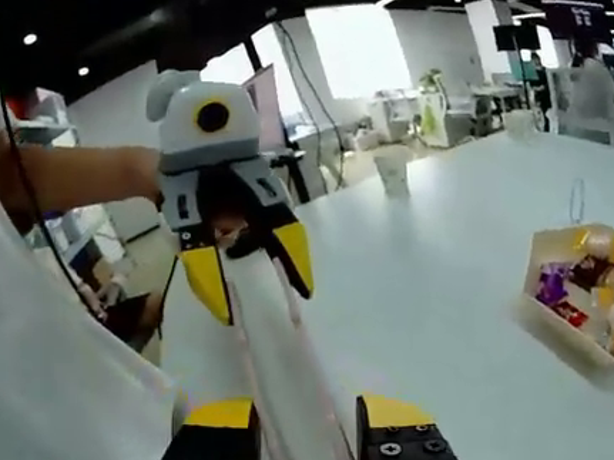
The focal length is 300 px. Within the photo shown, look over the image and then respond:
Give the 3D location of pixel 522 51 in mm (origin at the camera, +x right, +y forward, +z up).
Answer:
(2638, 2551, 2316)

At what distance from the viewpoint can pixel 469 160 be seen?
67.0 centimetres

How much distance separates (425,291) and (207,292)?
0.809 feet

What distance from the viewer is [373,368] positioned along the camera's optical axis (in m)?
0.242

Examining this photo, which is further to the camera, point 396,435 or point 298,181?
point 298,181

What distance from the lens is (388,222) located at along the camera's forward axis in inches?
19.22

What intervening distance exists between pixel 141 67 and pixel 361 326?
185.73 inches

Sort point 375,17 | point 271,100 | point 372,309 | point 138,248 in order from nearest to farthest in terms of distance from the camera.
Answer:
point 372,309 < point 271,100 < point 138,248 < point 375,17

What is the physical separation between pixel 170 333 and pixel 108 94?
4572 mm

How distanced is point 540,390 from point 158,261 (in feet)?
11.224

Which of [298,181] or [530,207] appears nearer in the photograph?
[530,207]

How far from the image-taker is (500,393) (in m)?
0.171

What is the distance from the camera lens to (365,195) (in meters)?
0.635

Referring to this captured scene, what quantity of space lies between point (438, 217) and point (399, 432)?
432mm

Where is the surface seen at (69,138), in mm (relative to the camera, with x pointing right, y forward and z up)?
(-2551, 2398, 1056)

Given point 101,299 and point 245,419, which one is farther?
point 101,299

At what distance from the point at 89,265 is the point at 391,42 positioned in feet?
18.379

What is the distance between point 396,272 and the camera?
1.178 feet

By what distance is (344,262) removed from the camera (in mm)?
417

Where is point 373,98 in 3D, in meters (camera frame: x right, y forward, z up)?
(1.069, 4.499, 2.148)

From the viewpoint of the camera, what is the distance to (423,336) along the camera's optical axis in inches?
10.05

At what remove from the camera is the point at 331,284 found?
38.2 centimetres

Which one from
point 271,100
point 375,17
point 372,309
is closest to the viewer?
point 372,309
